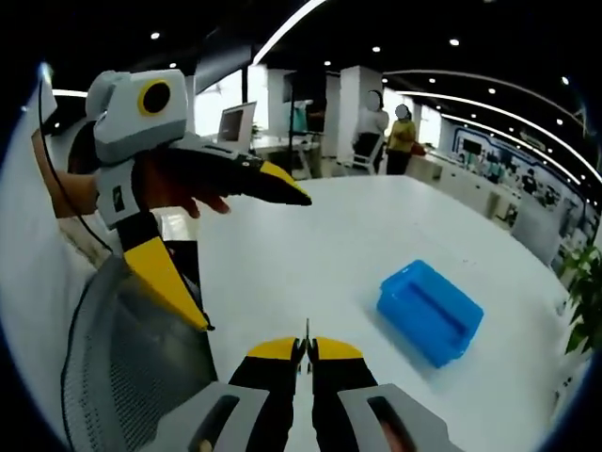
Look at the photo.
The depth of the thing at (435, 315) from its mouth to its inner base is 4.7 cm.
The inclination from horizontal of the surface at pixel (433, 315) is 2 deg.
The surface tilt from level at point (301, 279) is 0 deg.
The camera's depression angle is 30 deg.
